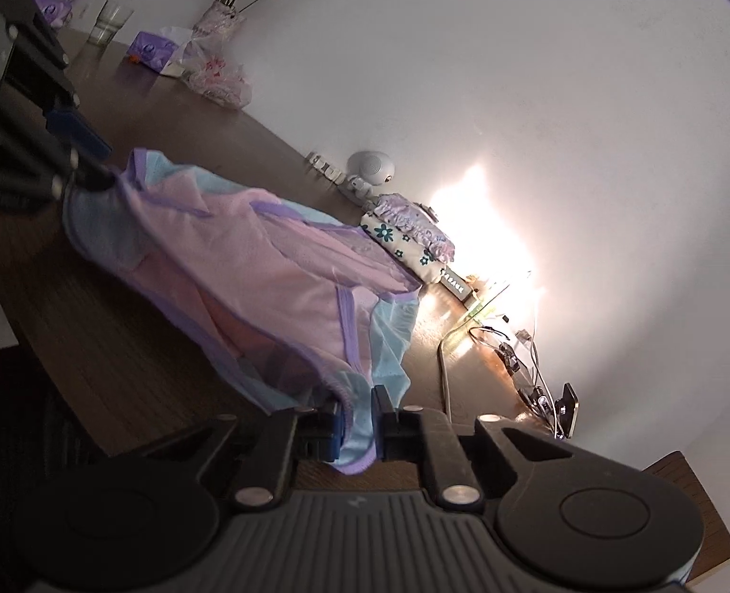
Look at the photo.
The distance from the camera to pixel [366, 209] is 79.4 cm.
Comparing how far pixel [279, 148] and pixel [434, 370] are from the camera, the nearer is pixel [434, 370].
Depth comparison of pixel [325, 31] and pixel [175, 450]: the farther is pixel [325, 31].
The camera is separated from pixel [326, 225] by 46.7 cm.
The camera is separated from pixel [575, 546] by 3.9 cm.
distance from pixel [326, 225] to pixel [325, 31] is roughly 70.6 cm
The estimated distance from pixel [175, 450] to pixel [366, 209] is 76.3 cm.
